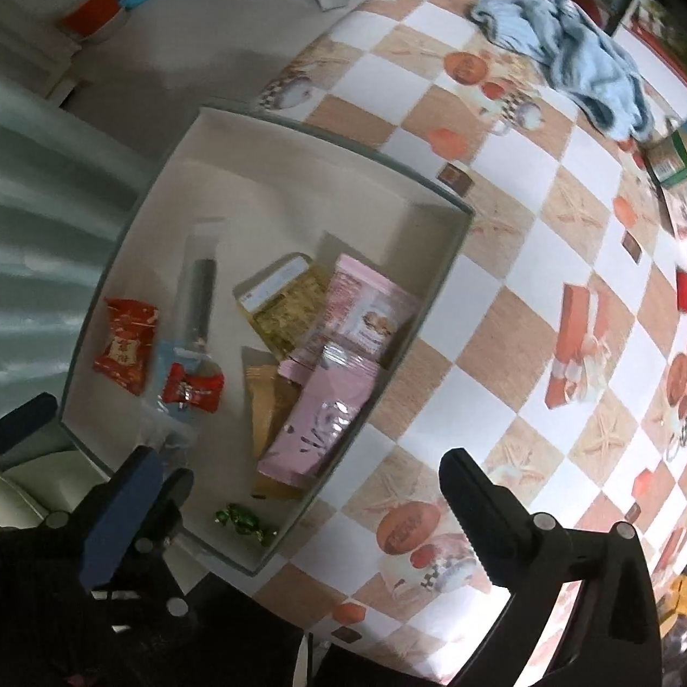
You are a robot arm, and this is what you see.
**Question:** Facing the lens head-on, would the red packet at (123, 360) be off to your right or left?
a. left b. right
**Answer:** b

**Question:** Which side of the mauve packet at (339, 385) is the red packet at (123, 360) not on, right or left?
a. left b. right
**Answer:** b

